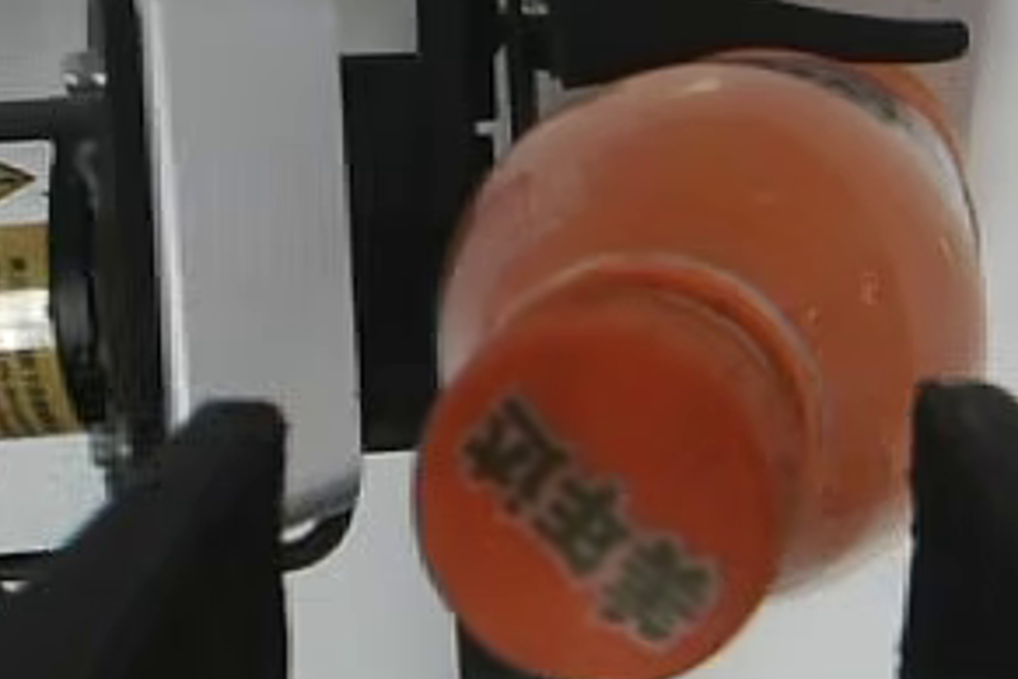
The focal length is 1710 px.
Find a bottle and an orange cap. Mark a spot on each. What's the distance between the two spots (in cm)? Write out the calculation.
Bottle: pixel (715, 274), depth ≈ 13.2 cm
Orange cap: pixel (620, 446), depth ≈ 11.9 cm
Gap in the image plane ≈ 1.3 cm
Depth gap = 13.2 - 11.9 = 1.3 cm
Total distance = sqrt(gap in the image plane^2 + depth gap^2) = sqrt(1.3^2 + 1.3^2) = 1.8 cm
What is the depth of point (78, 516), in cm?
39.3
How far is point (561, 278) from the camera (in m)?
0.134
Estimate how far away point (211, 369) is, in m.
0.184
